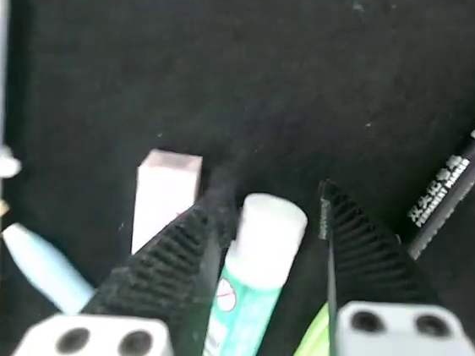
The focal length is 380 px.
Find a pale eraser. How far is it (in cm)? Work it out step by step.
Position in the image: (165, 191)
Edge pixels: (135, 200), (190, 205)
Size in pixels = √((190 − 135)² + (205 − 200)²) = 55 px
True size ≈ 1.7 cm
Depth = focal length × true size / size in pixels = 380 × 1.7 / 55 = 11.7 cm
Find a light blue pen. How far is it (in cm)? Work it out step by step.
Position in the image: (46, 267)
Edge pixels: (29, 283), (60, 252)
Size in pixels = √((60 − 29)² + (283 − 252)²) = 44 px
True size ≈ 1.6 cm
Depth = focal length × true size / size in pixels = 380 × 1.6 / 44 = 13.8 cm
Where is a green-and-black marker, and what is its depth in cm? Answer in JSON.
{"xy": [473, 154], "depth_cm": 11.7}
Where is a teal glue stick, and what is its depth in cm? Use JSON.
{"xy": [258, 249], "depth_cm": 12.0}
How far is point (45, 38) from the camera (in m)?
0.113
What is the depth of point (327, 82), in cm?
11.6
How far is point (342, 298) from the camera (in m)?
0.084
